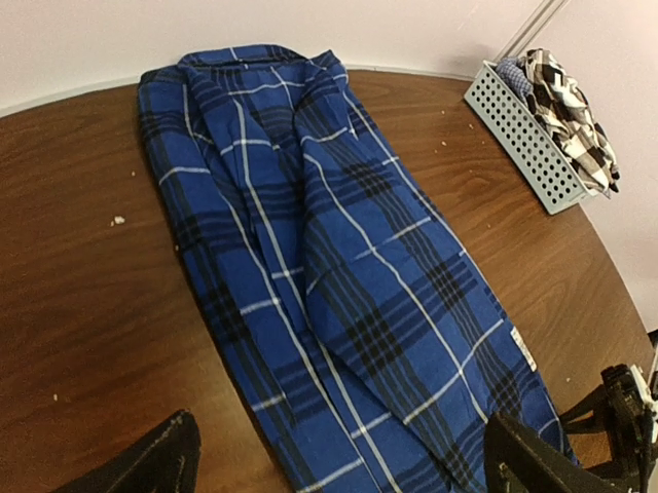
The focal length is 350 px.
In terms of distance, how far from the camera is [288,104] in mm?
340

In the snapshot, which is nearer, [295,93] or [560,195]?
[295,93]

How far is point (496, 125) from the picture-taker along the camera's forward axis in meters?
0.521

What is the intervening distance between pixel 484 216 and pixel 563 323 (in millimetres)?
182

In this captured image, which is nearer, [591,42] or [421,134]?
[421,134]

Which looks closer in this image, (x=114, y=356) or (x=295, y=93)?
(x=114, y=356)

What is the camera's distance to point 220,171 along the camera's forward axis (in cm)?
27.6

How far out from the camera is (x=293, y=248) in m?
0.265

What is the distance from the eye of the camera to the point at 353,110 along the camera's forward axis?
1.206 ft

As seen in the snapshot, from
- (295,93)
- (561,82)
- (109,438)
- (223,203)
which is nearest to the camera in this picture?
(109,438)

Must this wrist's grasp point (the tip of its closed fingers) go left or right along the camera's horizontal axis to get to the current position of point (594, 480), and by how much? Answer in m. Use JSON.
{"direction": "right", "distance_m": 0.054}

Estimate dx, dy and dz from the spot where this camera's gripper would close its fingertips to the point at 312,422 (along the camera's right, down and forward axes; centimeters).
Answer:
(-1.8, 5.6, 11.5)

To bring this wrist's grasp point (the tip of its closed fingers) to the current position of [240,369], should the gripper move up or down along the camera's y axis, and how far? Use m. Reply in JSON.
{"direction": "down", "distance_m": 0.021}

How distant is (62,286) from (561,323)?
0.536 meters

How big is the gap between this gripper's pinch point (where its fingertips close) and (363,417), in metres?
0.143

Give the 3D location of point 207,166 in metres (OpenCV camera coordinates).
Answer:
(-0.109, -0.075, 0.269)

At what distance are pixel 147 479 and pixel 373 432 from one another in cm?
18.5

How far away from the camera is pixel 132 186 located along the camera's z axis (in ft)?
0.833

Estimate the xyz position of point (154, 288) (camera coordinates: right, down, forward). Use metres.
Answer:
(-0.133, 0.023, 0.227)

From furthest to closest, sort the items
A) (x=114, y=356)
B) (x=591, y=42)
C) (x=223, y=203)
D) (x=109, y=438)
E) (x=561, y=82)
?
(x=591, y=42), (x=561, y=82), (x=223, y=203), (x=114, y=356), (x=109, y=438)

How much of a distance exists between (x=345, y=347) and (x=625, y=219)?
0.679m

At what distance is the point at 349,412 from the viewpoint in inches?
8.66

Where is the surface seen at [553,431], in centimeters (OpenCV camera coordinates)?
(22.6, 18.3, 28.1)

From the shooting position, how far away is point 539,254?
16.87 inches

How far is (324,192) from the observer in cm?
28.2

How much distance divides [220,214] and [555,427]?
384 mm

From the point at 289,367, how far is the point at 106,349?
0.129 meters
